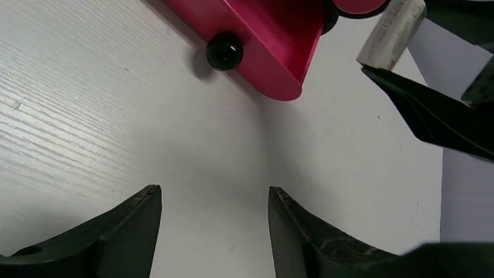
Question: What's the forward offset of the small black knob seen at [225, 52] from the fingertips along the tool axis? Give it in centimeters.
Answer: ~14.3 centimeters

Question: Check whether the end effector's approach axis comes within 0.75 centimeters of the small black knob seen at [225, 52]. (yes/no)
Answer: no

